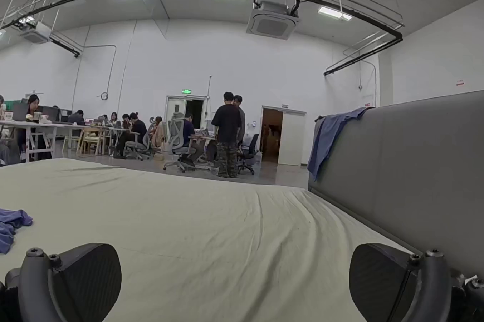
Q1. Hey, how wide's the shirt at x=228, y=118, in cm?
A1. 55.1 centimetres.

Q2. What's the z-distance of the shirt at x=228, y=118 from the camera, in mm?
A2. 3831 millimetres.

